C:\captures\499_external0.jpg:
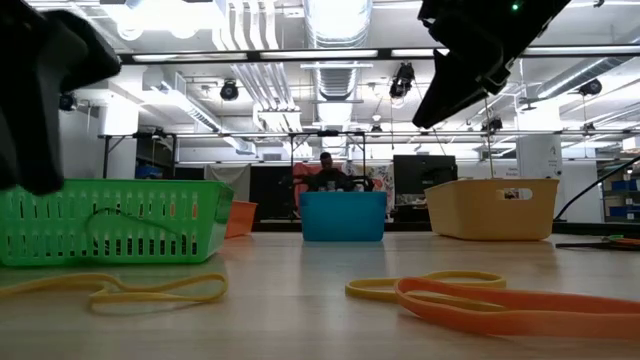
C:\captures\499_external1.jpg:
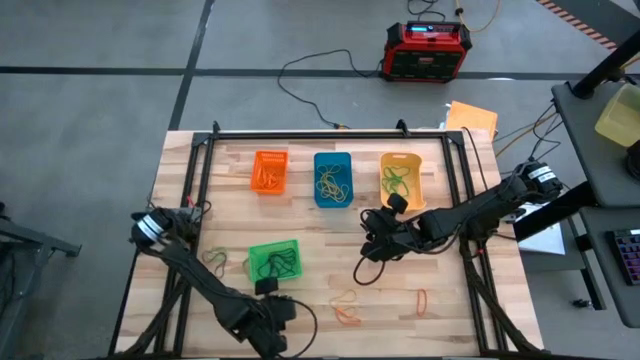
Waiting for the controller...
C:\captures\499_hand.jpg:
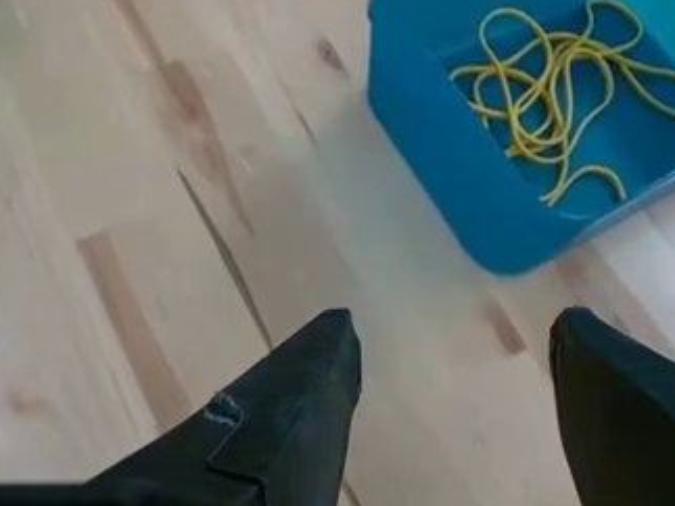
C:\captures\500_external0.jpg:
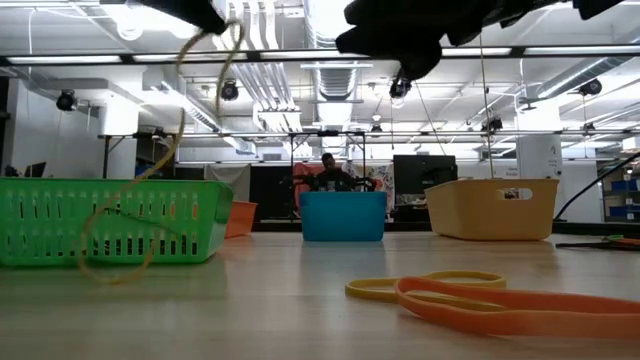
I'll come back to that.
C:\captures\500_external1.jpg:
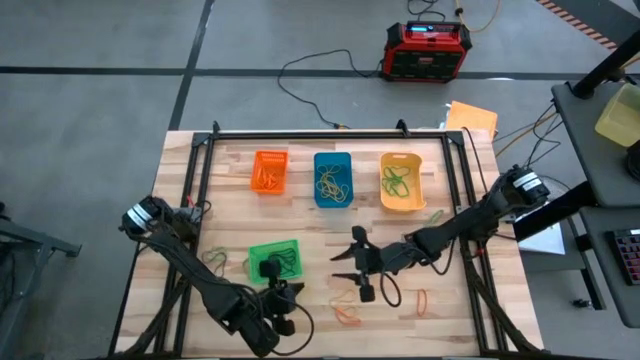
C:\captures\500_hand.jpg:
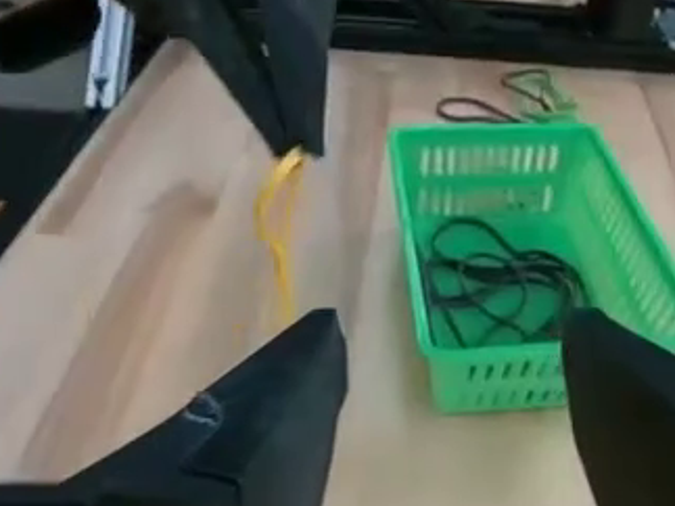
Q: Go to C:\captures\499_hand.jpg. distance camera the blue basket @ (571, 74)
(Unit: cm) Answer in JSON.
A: {"answer_cm": 32.0}
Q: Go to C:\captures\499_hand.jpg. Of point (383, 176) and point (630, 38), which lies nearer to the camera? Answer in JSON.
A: {"answer": "point (383, 176)"}
